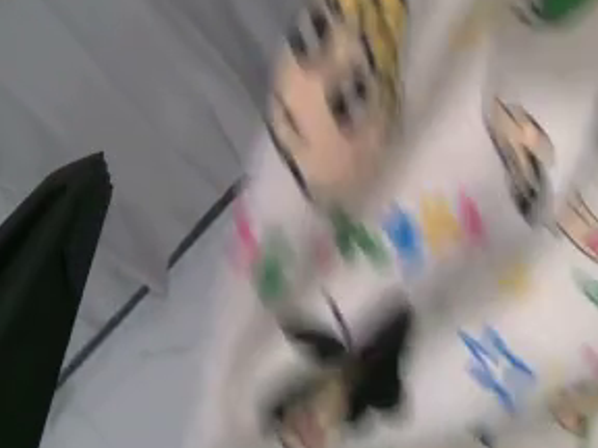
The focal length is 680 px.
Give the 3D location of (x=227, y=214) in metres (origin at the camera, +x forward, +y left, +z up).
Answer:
(1.623, 0.170, 0.023)

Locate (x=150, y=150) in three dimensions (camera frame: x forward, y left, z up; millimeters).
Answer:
(1454, 319, 160)

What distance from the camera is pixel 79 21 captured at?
4.071 ft

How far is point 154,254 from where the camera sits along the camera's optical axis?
1508 mm

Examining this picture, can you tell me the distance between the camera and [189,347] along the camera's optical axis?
142.6 centimetres

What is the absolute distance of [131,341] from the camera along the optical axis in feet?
4.870

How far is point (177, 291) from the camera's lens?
151.8 cm

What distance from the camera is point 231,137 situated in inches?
61.68

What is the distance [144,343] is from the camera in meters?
1.469

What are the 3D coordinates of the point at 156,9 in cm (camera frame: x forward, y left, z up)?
(133.2, 28.4, 43.1)

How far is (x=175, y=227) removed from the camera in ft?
5.102

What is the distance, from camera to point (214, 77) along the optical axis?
1466 millimetres
